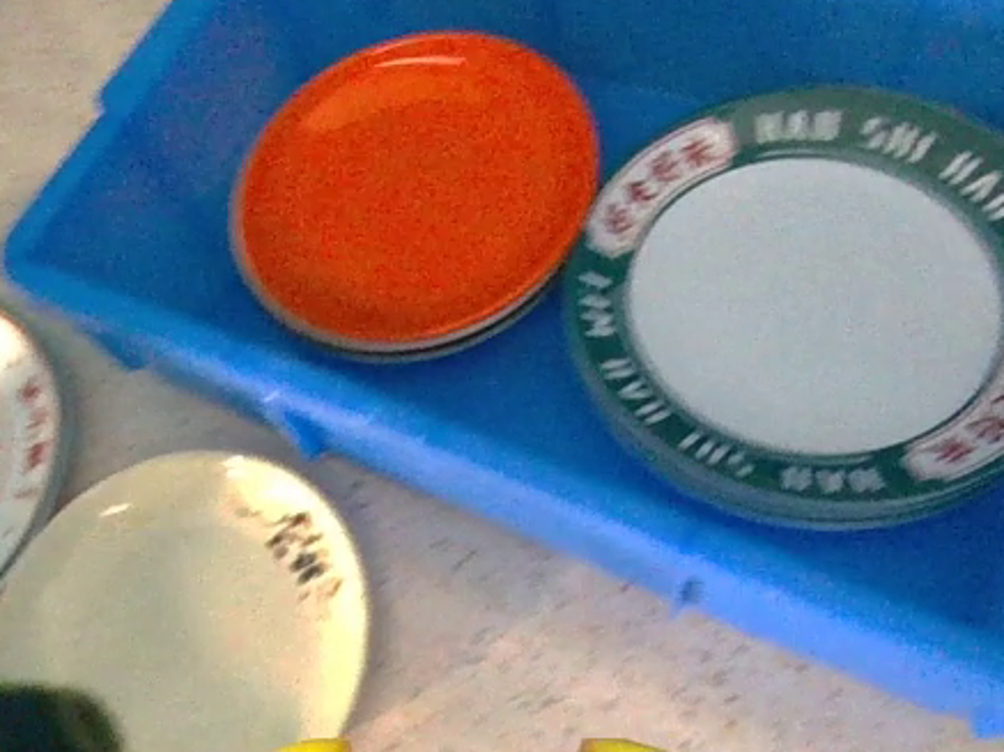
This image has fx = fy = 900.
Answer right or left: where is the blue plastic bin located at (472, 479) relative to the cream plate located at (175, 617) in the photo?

right

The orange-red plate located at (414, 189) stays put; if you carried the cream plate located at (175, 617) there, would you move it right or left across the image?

right

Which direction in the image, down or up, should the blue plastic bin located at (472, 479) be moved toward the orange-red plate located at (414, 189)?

up

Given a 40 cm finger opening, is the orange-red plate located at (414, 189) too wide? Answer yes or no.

no

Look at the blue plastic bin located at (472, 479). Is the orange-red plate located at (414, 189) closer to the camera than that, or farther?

farther

